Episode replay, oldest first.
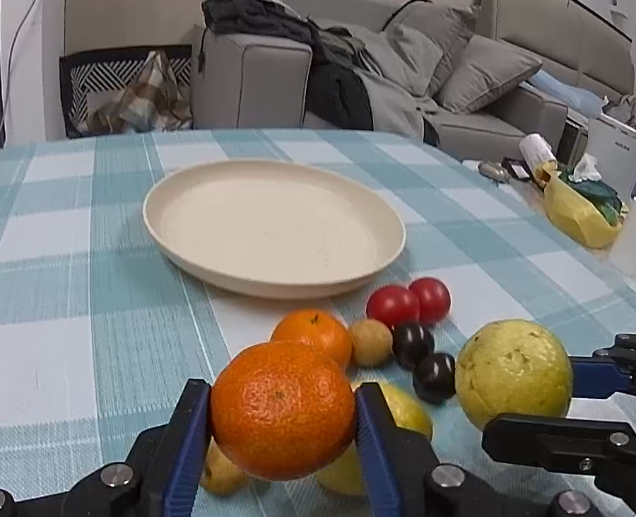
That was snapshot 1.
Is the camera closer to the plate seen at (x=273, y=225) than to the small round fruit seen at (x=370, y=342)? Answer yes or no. No.
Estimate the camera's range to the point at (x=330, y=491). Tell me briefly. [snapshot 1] That's 16.8 cm.
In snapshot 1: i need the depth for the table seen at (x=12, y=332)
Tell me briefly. Roughly 20.4 cm from the viewpoint.
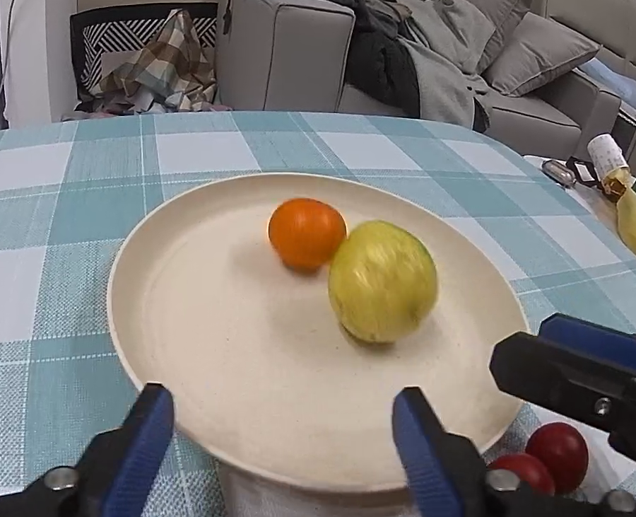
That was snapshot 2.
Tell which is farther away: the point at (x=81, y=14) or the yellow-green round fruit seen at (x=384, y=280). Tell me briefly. The point at (x=81, y=14) is more distant.
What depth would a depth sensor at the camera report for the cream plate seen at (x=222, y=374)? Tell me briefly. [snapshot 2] I'd estimate 17.0 cm.
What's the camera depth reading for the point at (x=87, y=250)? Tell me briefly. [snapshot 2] The point at (x=87, y=250) sits about 21.9 cm away.
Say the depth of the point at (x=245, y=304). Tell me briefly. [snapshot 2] Close to 20.4 cm.
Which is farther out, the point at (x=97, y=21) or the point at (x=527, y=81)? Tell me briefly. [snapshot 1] The point at (x=527, y=81) is deeper.
